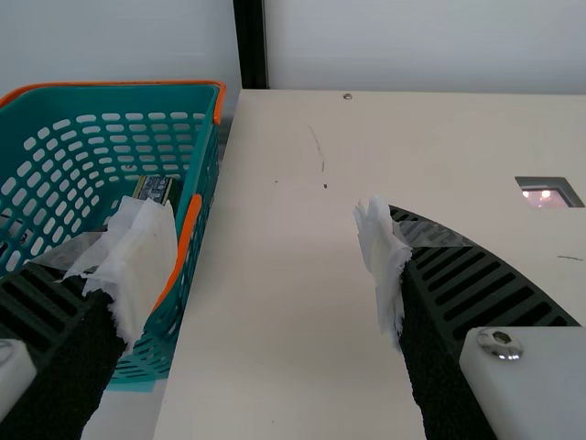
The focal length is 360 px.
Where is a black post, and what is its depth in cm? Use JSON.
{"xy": [249, 47], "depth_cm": 54.0}
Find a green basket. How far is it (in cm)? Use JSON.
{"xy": [203, 137], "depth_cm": 38.5}
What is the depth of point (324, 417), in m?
0.270
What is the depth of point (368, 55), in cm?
57.9
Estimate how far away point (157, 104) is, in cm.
51.8
